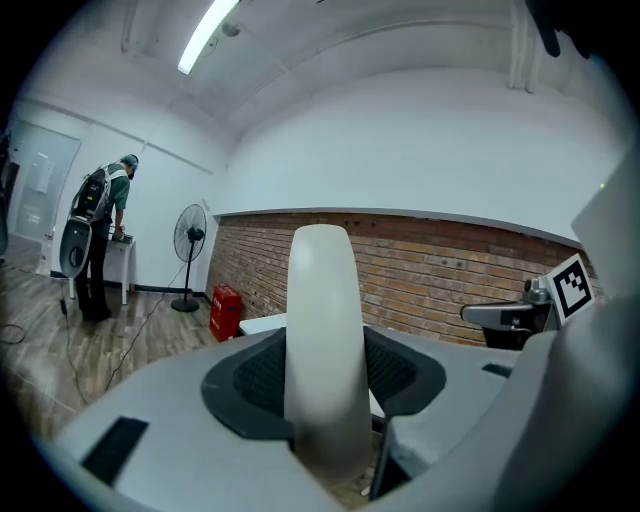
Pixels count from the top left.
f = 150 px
[request] Are the camera and the spot at pixel 198,281 separated by more than 5 metres?
1. Yes
2. No
[reply] 2
[request] How far is the spot at pixel 444,334 from me, looking through this camera?
1. 1.23 metres
2. 2.41 metres
3. 0.63 metres
4. 0.32 metres
[reply] 3
[request] What's the camera depth reading for the spot at pixel 213,144?
1. 0.49 metres
2. 0.98 metres
3. 0.25 metres
4. 1.96 metres
[reply] 4
[request] What's the depth of the spot at pixel 391,179 in this frame?
1. 2.98 metres
2. 1.91 metres
3. 0.78 metres
4. 1.22 metres
[reply] 3
[request] Depth of the spot at pixel 450,221 from the viewer?
1. 0.36 metres
2. 0.71 metres
[reply] 2
